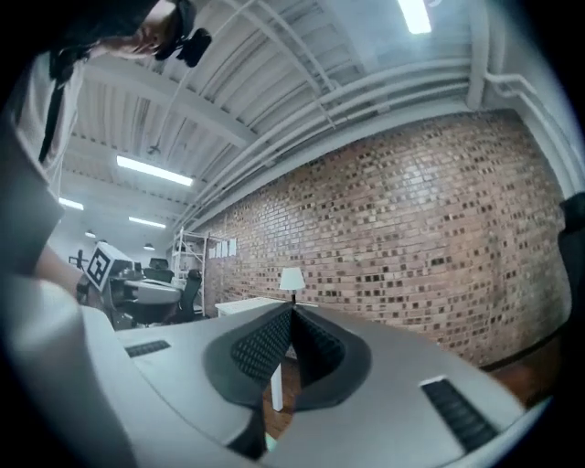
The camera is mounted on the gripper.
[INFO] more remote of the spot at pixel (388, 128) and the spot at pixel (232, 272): The spot at pixel (232, 272).
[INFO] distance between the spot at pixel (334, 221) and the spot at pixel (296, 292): 0.80 meters.
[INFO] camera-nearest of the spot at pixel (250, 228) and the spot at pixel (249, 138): The spot at pixel (249, 138).
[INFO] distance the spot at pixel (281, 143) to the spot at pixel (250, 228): 1.20 meters.
